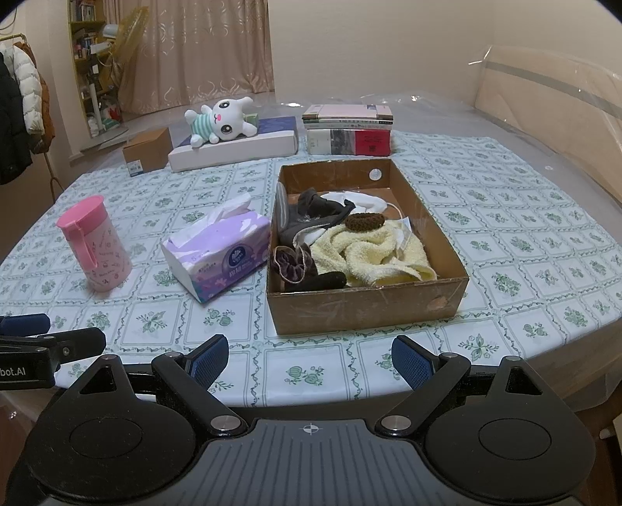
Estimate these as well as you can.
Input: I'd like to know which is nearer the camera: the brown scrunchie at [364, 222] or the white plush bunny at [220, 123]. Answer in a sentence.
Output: Of the two, the brown scrunchie at [364, 222] and the white plush bunny at [220, 123], the one nearest the camera is the brown scrunchie.
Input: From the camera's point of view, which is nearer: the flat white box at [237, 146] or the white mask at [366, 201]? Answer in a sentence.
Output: Of the two, the flat white box at [237, 146] and the white mask at [366, 201], the one nearest the camera is the white mask.
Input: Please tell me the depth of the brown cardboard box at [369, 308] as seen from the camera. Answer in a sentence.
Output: Looking through the camera, the brown cardboard box at [369, 308] is about 0.292m away.
